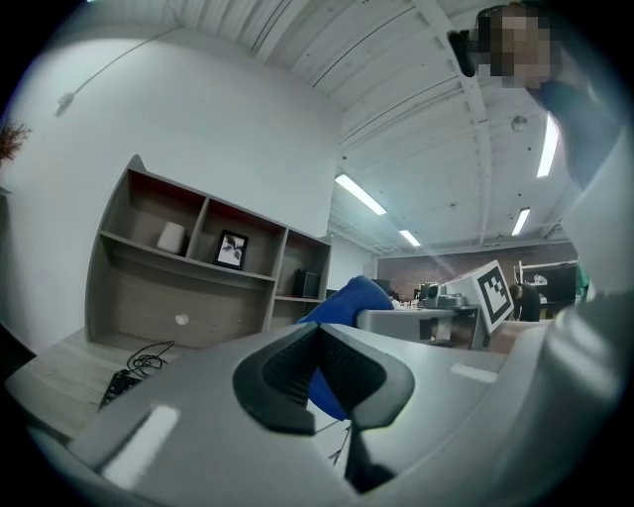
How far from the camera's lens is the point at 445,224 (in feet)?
10.083

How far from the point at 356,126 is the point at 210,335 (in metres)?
2.389

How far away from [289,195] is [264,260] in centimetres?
39.8

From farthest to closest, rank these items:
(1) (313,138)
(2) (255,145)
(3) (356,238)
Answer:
1. (3) (356,238)
2. (1) (313,138)
3. (2) (255,145)

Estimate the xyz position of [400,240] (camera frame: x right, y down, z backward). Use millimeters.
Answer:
(2719, -364, -4420)

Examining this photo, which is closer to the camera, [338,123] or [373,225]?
[338,123]

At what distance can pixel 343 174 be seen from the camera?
6.038ft

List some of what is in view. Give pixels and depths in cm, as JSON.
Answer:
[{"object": "cloth", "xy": [347, 296], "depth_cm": 16.6}]

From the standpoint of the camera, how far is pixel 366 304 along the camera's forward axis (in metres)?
0.156

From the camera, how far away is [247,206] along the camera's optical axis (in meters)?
0.656

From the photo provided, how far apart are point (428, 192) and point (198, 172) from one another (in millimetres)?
3282

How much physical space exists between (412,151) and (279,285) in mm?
2409

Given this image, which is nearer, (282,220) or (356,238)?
(282,220)

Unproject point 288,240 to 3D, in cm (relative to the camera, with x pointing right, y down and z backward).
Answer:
(-13.8, -5.7, -74.2)

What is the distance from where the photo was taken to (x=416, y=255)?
4698 mm

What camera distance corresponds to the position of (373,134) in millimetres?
1577

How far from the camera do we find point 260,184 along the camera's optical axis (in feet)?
2.301

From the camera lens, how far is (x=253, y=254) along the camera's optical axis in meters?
0.631
